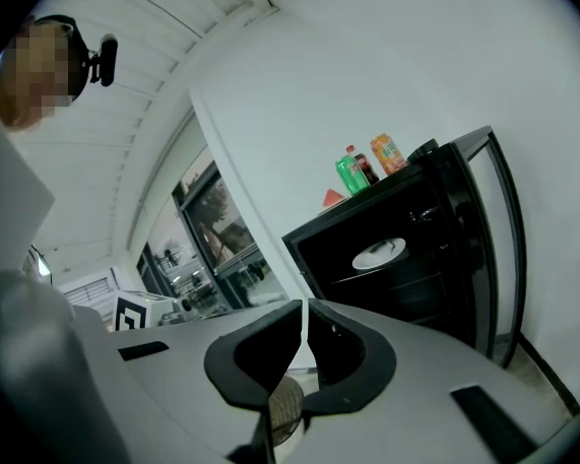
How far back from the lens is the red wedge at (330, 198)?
Maybe 531 millimeters.

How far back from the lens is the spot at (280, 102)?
Maybe 593 millimeters.

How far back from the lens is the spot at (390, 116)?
Maybe 425 millimeters.

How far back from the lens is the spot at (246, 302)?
Maybe 1561 millimeters.

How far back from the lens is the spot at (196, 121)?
Maybe 1123 millimeters.

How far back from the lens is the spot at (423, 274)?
Maybe 436 millimeters.

